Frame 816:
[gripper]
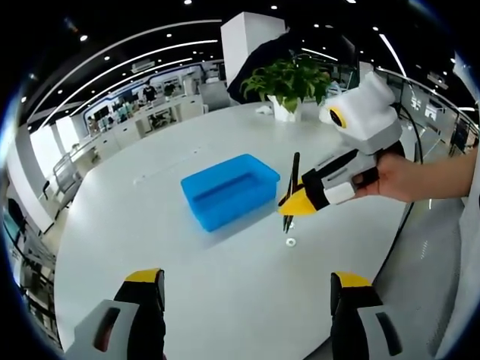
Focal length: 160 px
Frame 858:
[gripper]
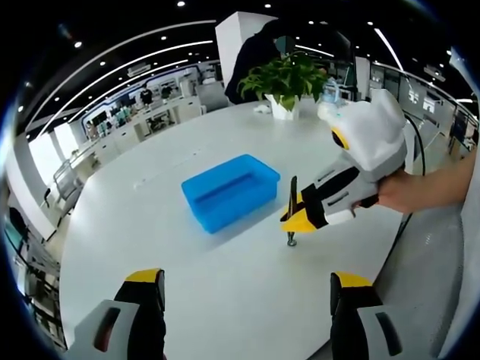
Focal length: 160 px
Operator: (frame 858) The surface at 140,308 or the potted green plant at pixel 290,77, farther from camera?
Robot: The potted green plant at pixel 290,77
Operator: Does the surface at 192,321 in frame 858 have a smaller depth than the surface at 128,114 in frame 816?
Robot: Yes
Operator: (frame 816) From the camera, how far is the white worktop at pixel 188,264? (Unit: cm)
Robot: Approximately 22.9 cm
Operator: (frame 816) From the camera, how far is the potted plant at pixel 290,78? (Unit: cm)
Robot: Approximately 50.6 cm
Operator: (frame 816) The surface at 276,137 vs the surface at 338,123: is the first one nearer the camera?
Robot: No
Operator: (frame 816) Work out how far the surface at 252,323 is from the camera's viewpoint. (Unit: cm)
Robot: Approximately 14.6 cm
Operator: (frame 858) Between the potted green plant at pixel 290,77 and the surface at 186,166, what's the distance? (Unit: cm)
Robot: Approximately 49.8 cm
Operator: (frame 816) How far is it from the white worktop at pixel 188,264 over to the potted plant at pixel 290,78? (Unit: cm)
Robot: Approximately 65.8 cm
